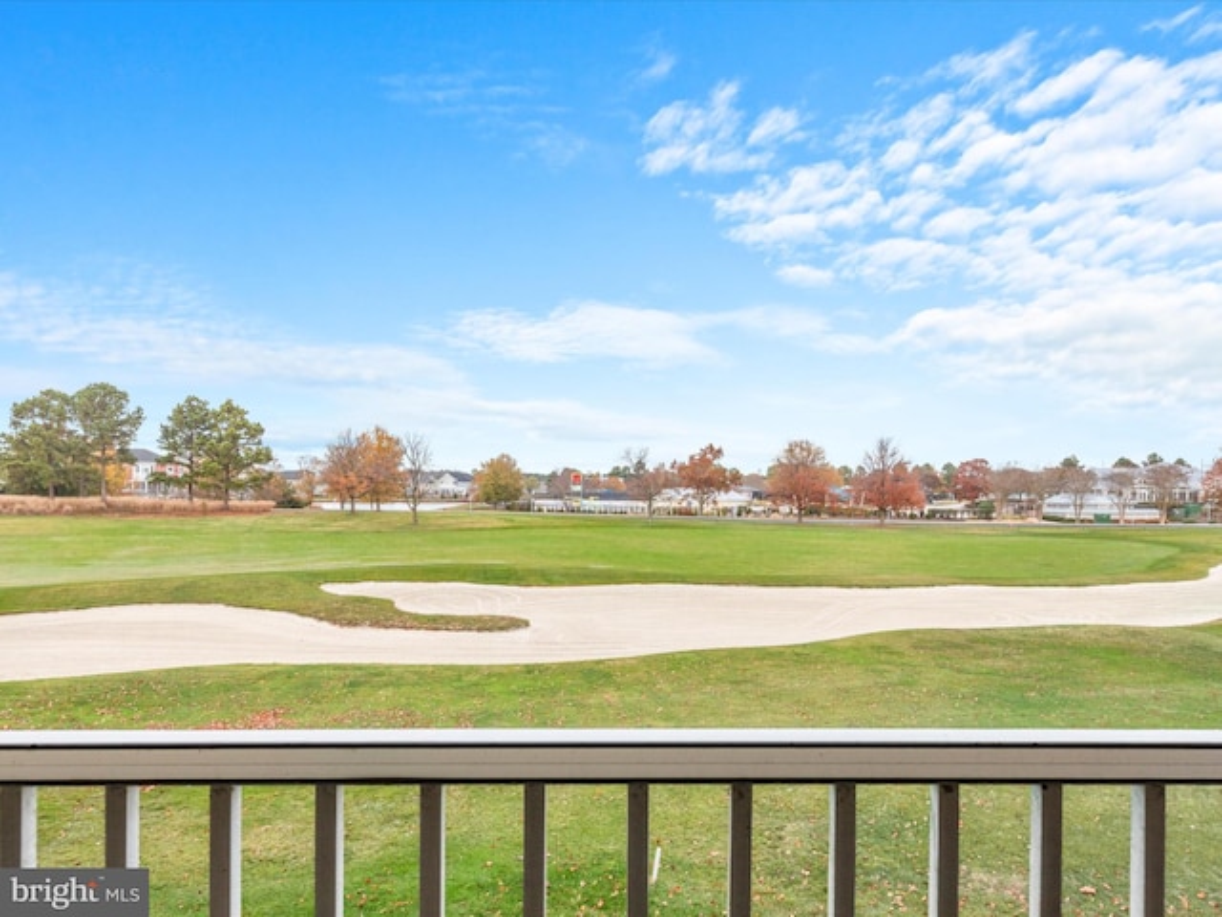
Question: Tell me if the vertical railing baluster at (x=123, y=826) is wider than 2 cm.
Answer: Yes

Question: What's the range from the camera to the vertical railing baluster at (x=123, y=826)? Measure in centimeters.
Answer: 85 cm

